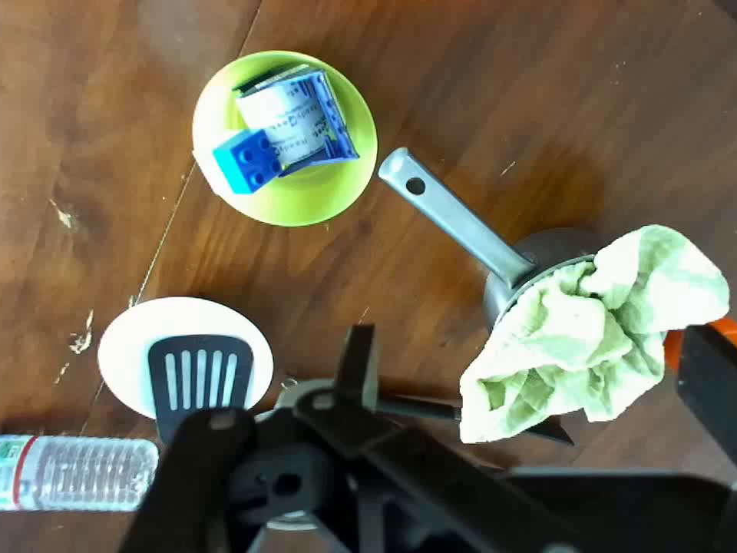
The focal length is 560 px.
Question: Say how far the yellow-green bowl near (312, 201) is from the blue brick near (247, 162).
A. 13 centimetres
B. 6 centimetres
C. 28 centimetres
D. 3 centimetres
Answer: B

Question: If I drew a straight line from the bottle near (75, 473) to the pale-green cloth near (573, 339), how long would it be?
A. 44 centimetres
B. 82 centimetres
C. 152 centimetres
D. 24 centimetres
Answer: A

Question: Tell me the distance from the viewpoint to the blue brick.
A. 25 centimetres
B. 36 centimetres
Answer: B

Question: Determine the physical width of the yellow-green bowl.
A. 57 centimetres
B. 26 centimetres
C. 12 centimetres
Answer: C

